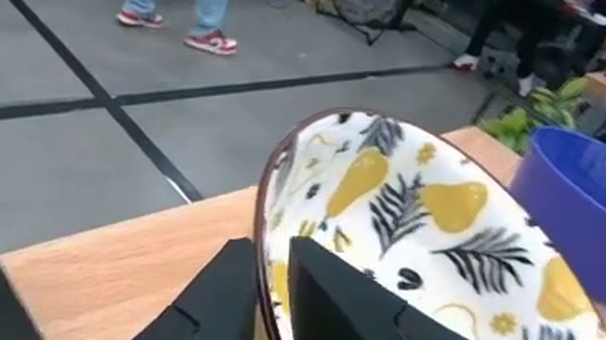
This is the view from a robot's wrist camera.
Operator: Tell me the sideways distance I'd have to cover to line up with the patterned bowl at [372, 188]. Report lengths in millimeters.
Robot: 37 millimeters right
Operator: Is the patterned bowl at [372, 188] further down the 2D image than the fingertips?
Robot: No
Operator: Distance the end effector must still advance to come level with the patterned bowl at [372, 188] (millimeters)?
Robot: Around 64 millimeters
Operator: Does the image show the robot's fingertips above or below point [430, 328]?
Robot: Above
